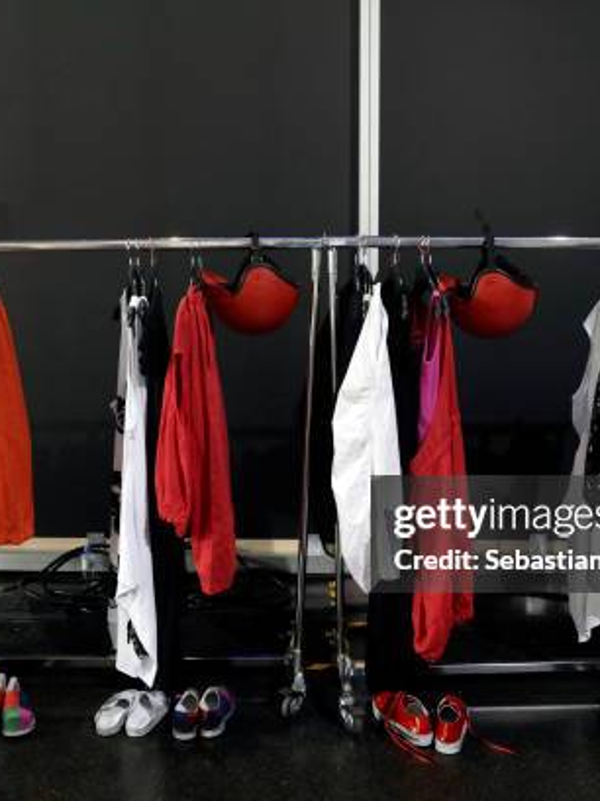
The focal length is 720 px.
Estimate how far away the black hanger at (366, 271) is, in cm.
193.1
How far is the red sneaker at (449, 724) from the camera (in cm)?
198.5
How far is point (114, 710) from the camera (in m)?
2.084
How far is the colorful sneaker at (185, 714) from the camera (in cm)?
204.5
